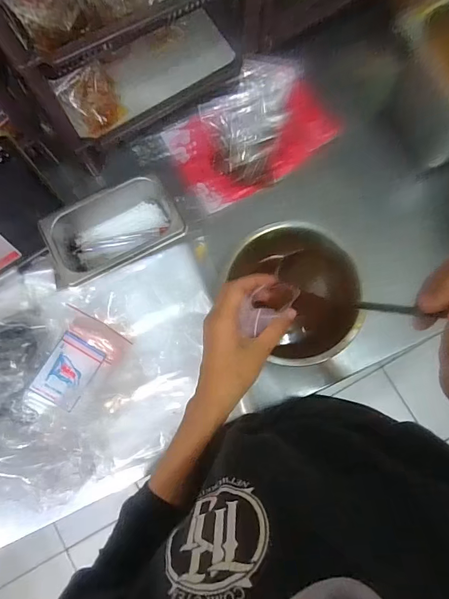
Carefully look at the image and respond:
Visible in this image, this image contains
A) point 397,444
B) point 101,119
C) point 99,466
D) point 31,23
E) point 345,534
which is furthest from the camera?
point 101,119

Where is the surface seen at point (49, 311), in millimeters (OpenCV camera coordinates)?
(-240, 17, 545)

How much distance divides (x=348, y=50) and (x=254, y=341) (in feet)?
1.76

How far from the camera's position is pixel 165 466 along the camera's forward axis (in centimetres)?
37.0

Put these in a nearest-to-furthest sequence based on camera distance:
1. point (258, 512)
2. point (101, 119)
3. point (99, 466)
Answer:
point (258, 512), point (99, 466), point (101, 119)

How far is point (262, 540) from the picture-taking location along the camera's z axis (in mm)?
216

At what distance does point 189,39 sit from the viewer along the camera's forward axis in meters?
0.62

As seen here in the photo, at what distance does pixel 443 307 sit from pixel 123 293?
0.42 meters

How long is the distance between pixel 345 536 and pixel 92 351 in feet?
1.20

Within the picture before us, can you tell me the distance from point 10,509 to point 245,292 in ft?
1.34

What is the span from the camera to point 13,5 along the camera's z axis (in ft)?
1.37

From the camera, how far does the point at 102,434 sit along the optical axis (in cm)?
50.4

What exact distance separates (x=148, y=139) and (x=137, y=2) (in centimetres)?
18.3

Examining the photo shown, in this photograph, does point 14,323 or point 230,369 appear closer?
point 230,369

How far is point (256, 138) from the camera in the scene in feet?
1.90

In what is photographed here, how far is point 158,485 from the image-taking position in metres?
0.37

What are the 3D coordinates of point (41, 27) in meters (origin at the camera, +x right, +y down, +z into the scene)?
(-0.195, -0.290, 0.437)

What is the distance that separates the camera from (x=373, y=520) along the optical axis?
0.27 metres

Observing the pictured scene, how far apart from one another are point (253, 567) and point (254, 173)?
1.632 feet

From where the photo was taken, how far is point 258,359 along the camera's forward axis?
384mm

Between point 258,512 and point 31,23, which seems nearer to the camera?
point 258,512

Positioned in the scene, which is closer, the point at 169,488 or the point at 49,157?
the point at 169,488

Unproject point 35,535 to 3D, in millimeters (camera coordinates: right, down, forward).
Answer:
(-646, 807, 1324)
